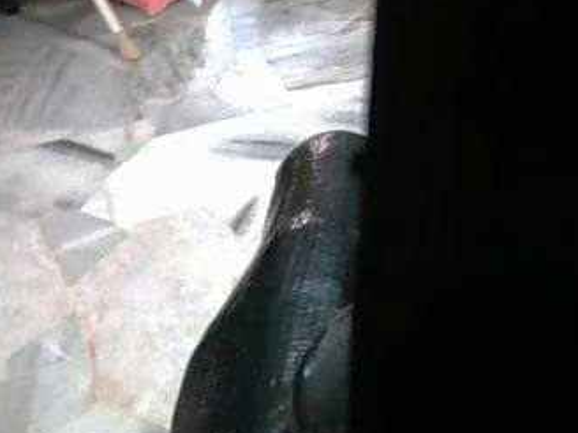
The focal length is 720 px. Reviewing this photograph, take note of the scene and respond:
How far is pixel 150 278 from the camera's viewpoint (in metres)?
1.219

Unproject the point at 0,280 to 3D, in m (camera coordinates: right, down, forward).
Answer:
(-0.482, 0.106, 1.259)

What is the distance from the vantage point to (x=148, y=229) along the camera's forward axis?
1.317 m

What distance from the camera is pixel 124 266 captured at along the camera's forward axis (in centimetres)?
125.0

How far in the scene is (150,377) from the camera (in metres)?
1.066

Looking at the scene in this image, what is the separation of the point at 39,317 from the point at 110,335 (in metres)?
0.129

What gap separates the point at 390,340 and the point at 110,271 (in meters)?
1.224

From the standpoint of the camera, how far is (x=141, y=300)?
1.182 m

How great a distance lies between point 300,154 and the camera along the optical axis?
0.105 metres

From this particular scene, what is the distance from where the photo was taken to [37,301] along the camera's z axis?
1207 mm

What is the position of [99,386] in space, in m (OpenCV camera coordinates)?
(-0.267, 0.240, 1.063)

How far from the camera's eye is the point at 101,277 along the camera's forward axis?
4.045 feet

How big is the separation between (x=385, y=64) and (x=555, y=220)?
1.8 centimetres

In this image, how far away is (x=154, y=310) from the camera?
116.2cm

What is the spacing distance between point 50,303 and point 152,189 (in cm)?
31.0

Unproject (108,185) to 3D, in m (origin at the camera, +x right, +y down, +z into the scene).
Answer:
(-0.352, -0.063, 1.438)

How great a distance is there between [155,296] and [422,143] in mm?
1160
